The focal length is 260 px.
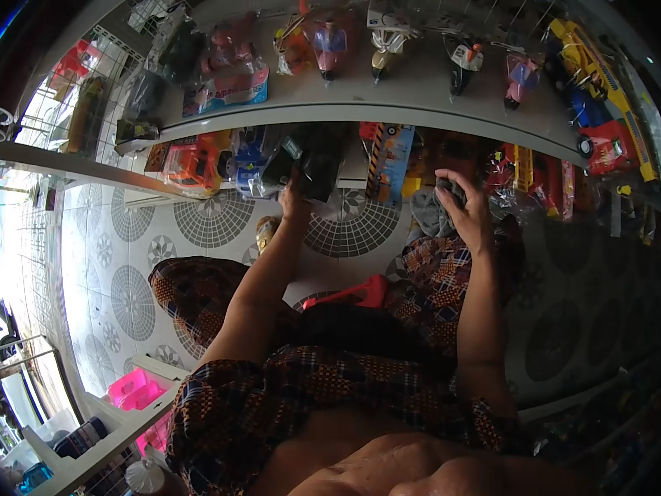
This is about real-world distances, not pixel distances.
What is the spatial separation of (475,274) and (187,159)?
0.655 m

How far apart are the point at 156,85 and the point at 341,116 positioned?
438 millimetres

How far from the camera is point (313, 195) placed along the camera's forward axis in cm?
53.2

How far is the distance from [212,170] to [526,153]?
2.743ft

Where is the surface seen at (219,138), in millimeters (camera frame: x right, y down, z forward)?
(-306, -307, 613)

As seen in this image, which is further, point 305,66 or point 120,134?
point 120,134

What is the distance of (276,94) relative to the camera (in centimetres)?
36.1

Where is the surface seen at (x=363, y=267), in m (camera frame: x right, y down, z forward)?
(0.107, 0.062, 0.812)

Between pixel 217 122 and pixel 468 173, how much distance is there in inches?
25.62

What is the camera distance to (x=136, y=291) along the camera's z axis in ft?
2.972

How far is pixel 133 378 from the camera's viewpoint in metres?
0.712

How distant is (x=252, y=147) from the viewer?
597 mm

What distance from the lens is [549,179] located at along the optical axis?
47.5 centimetres

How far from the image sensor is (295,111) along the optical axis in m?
0.507

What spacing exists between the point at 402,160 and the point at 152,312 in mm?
1113

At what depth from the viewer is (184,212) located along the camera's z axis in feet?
2.864

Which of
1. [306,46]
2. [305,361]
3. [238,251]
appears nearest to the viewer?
[305,361]

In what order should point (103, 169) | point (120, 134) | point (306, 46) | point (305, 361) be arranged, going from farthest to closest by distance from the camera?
1. point (103, 169)
2. point (120, 134)
3. point (306, 46)
4. point (305, 361)

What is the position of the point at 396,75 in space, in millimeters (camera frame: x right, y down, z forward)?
(111, -285, 341)

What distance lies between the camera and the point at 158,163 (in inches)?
20.29

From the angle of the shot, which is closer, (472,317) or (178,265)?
(472,317)

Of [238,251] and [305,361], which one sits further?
[238,251]

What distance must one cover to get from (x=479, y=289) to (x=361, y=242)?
51.1cm
